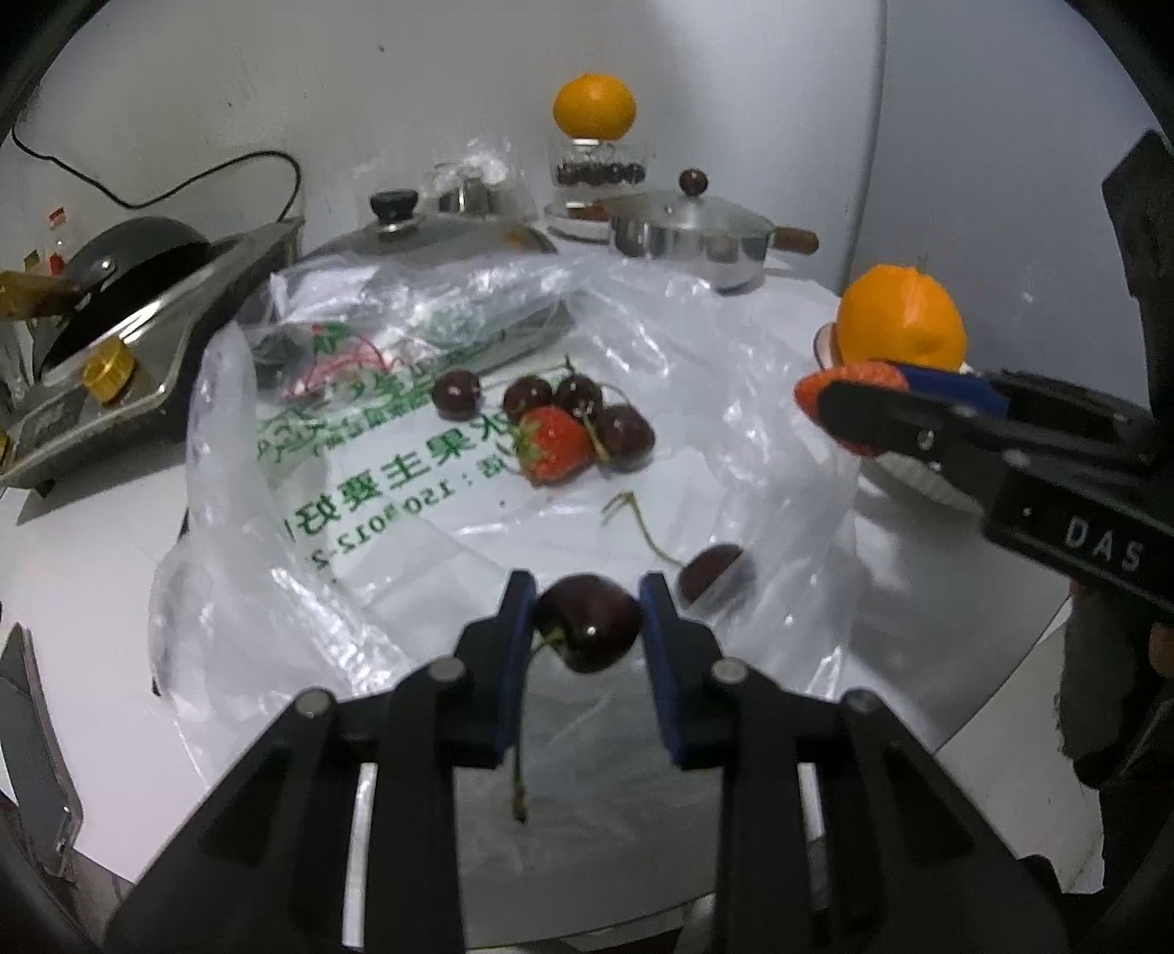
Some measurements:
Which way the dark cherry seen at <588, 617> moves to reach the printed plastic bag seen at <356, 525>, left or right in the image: left.
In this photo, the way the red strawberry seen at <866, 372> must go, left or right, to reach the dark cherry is left.
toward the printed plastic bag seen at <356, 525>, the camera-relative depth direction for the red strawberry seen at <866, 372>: farther
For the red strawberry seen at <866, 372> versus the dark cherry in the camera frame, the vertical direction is up.
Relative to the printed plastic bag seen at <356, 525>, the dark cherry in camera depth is closer.
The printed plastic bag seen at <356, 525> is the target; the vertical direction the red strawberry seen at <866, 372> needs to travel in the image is down.
